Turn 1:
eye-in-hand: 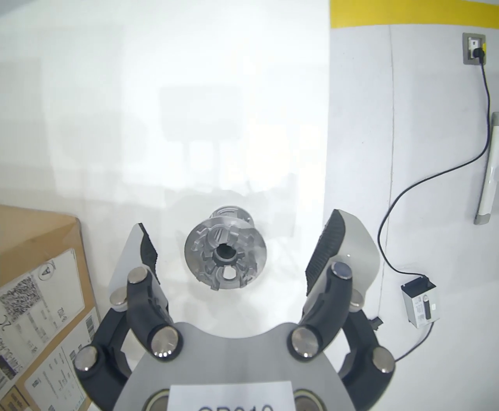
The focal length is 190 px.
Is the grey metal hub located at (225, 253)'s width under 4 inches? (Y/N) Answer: Y
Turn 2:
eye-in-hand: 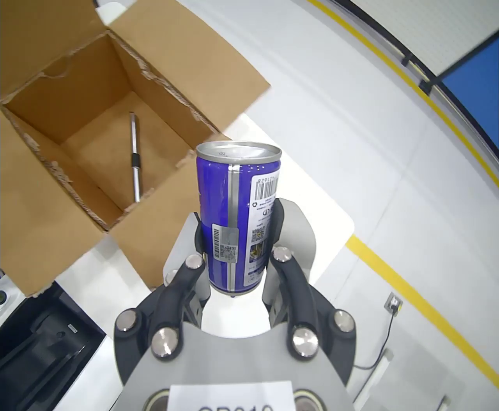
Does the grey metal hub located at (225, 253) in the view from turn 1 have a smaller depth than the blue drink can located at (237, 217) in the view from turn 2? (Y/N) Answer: N
